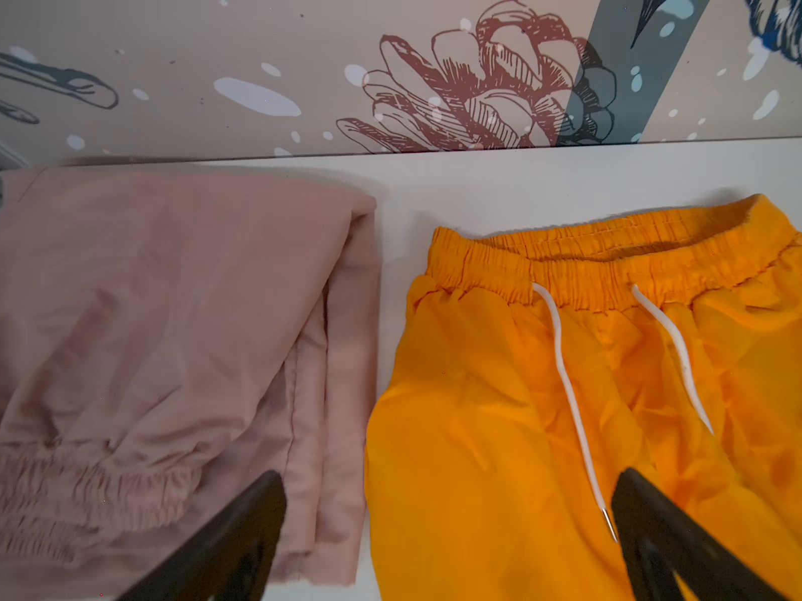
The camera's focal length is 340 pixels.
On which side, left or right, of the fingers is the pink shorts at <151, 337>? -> left
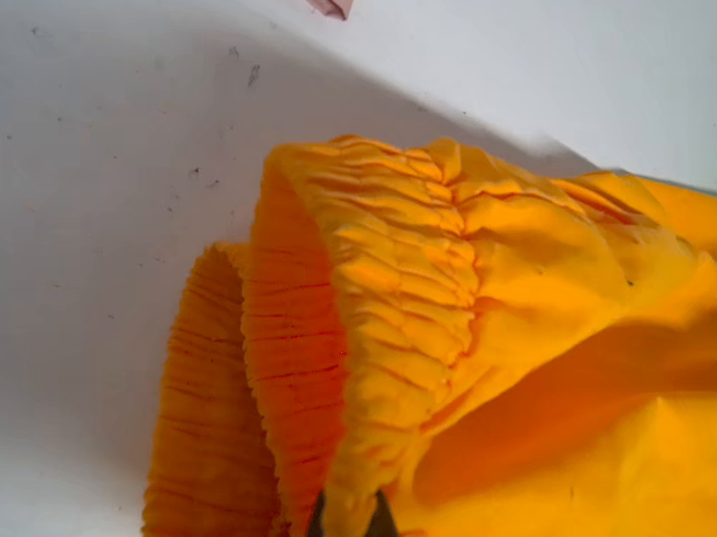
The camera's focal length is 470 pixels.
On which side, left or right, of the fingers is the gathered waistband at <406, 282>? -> right
